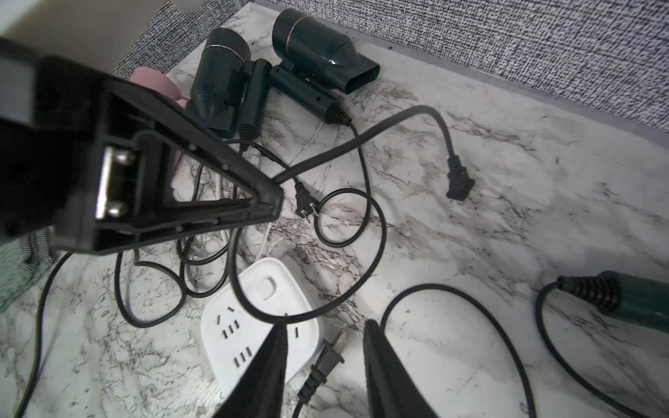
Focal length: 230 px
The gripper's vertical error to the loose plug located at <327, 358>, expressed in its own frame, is 108mm down.
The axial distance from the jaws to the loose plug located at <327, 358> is 58mm.
